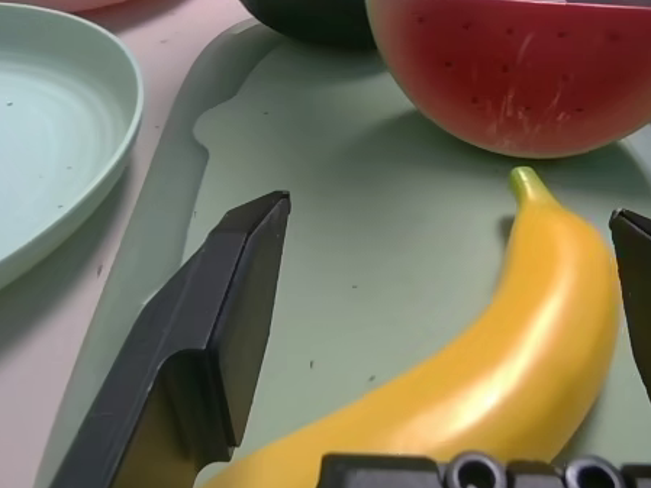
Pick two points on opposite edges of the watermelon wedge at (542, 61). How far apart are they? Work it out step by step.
True size: about 6.2 cm
Opposite edges: (535, 156), (547, 3)
Apparent size = sqrt((547 - 535)^2 + (156 - 3)^2) = 153 px
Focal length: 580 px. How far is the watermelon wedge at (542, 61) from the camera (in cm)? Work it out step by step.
Depth = focal length * true size / apparent size = 580 * 6.2 / 153 = 23.5 cm
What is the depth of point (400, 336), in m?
0.184
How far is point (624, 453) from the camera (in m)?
0.159
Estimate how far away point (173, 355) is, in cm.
7.7
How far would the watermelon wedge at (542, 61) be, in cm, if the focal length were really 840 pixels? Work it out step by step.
Depth = focal length * true size / apparent size = 840 * 6.2 / 153 = 34.0 cm
